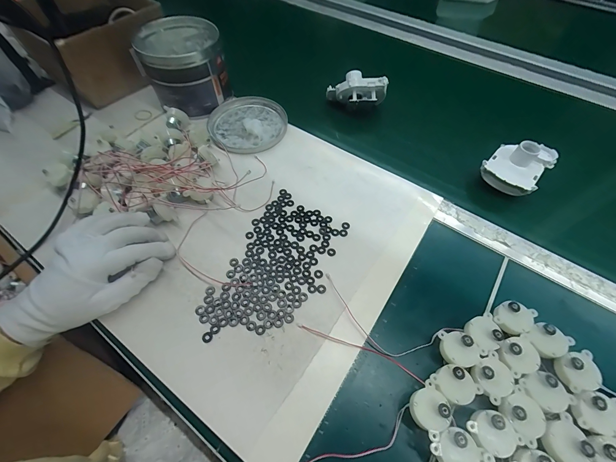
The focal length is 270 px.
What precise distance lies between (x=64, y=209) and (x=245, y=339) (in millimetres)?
287

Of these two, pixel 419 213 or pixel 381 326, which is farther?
pixel 419 213

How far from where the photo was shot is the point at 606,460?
0.219 meters

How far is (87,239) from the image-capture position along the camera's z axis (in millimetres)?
292

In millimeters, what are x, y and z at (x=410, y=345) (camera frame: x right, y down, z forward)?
(108, 121, 288)

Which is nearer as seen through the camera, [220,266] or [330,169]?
[220,266]

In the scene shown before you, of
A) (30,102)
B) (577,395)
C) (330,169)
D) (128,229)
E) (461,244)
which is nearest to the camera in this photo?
(577,395)

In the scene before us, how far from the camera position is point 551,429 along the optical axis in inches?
9.10

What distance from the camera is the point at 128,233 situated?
31.0cm

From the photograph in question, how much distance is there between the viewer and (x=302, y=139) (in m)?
0.441

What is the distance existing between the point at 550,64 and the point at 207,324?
825 mm

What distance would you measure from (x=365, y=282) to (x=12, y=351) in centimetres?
36.2

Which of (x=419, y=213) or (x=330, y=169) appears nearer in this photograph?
(x=419, y=213)

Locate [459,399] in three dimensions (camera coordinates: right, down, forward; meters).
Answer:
(0.133, 0.148, 0.241)

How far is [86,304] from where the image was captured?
27.3cm

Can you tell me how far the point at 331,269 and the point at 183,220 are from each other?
20.6 cm

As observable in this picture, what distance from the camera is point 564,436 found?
0.228 metres

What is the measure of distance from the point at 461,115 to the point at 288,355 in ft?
2.651

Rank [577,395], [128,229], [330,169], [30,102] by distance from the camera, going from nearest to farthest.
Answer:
[577,395] → [128,229] → [330,169] → [30,102]

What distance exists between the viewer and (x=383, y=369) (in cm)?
27.7

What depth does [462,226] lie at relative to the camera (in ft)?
1.204

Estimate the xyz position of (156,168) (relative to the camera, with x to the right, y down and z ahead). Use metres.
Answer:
(-0.199, -0.082, 0.360)

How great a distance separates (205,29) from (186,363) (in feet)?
1.648
